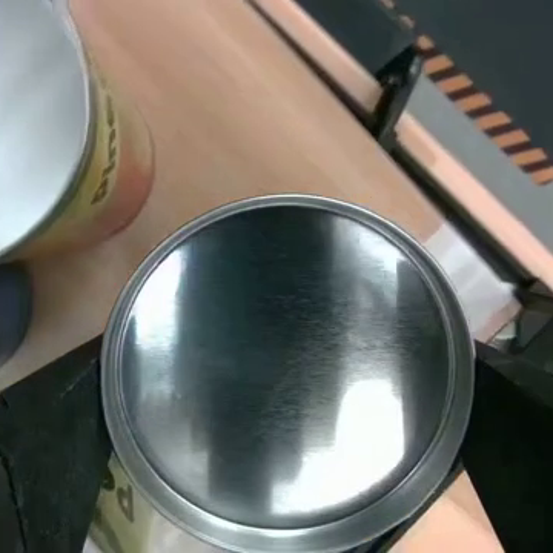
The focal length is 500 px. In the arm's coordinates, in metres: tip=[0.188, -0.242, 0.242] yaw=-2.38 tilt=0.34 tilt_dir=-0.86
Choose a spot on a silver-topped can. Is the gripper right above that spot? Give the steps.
Silver-topped can: pixel (286, 369)
Spot straight below the gripper: (294, 359)
Offset right in the picture ≈ -0.004 m
Offset up in the picture ≈ 0.001 m
Picture right, in the arm's axes = (cos(yaw), sin(yaw)) = (cos(-2.38), sin(-2.38)) = (-0.724, -0.690)
Picture up, in the arm's axes = (-sin(yaw), cos(yaw)) = (0.690, -0.724)
Move = offset right × picture right + offset up × picture up = -0.004 × (-0.724, -0.690) + 0.001 × (0.690, -0.724) = (0.004, 0.002) m
Target = tip + move = (0.188, -0.242) + (0.004, 0.002) = (0.192, -0.240) m
Length of the move = √(0.004² + 0.002²) = 0.004 m
Lined up (within 0.02 m)? 0.004 < 0.02, so yes
